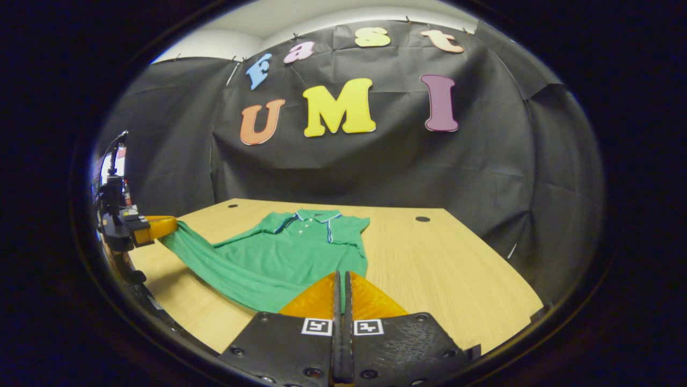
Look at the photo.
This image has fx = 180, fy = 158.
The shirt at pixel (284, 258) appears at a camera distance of 34.7 cm.
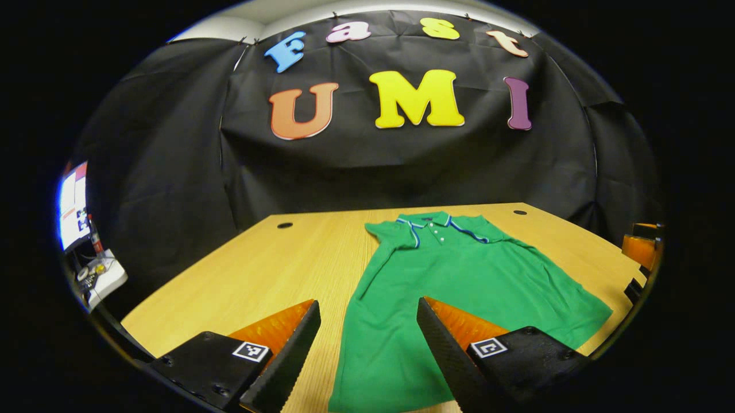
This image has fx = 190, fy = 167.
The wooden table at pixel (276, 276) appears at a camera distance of 30.3 cm.
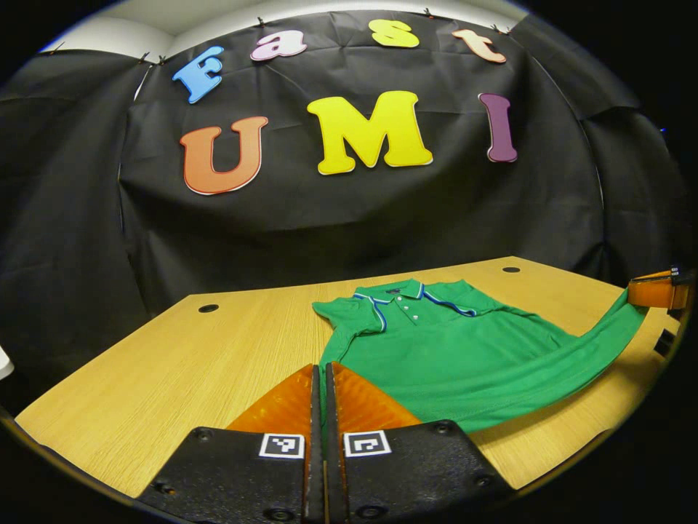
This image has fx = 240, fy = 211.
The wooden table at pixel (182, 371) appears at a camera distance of 23.5 cm.
